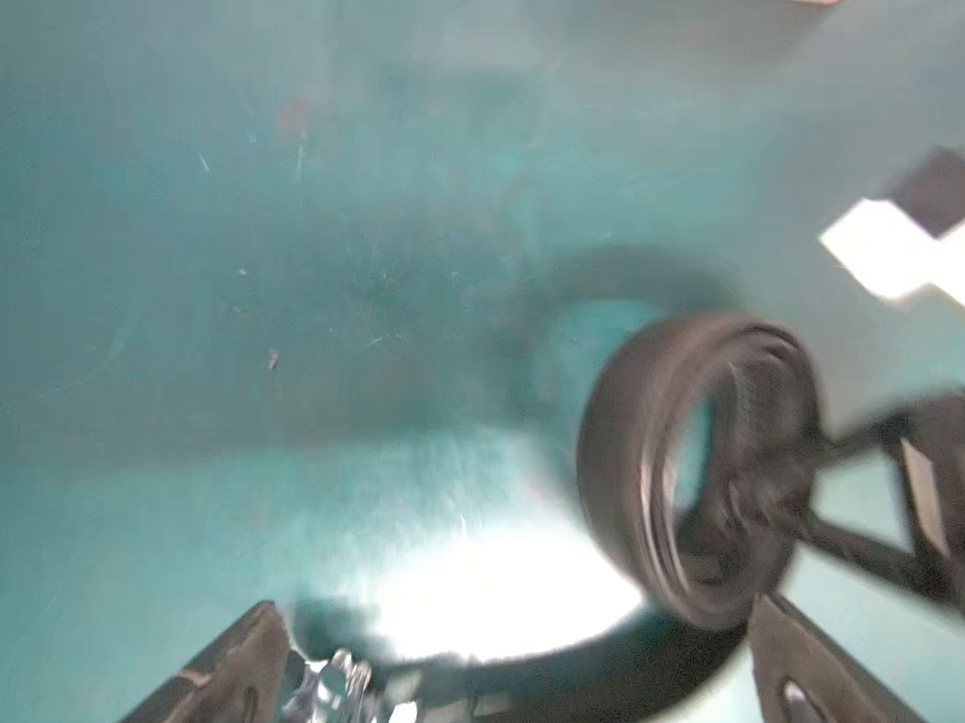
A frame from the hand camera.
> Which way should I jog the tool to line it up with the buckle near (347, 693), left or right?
left
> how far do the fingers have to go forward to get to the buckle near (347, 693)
around 1.9 in
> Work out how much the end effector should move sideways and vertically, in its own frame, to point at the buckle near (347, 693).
2.5 in left; 4.0 in down
